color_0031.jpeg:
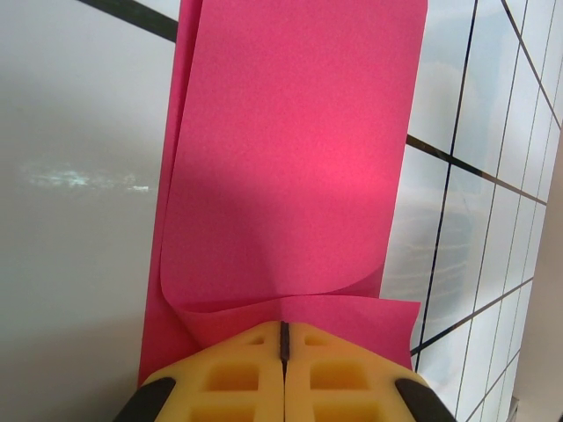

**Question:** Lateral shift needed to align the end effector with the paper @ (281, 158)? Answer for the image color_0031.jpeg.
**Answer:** 0.1 centimetres to the left.

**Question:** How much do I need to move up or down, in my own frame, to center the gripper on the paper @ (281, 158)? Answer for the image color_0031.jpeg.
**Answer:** 4.5 centimetres up.

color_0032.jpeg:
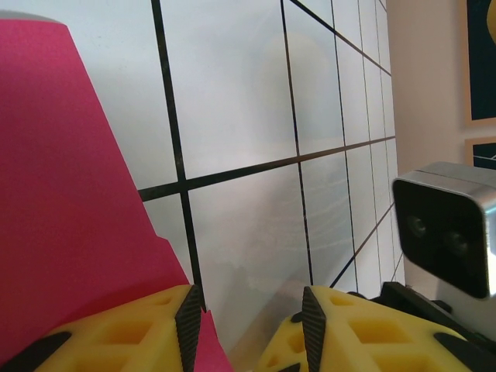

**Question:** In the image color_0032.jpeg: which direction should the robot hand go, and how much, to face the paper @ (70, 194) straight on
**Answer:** 4.3 centimetres to the left, then 3.9 centimetres up.

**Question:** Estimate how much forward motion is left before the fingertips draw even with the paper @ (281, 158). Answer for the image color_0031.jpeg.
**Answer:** 1.8 centimetres.

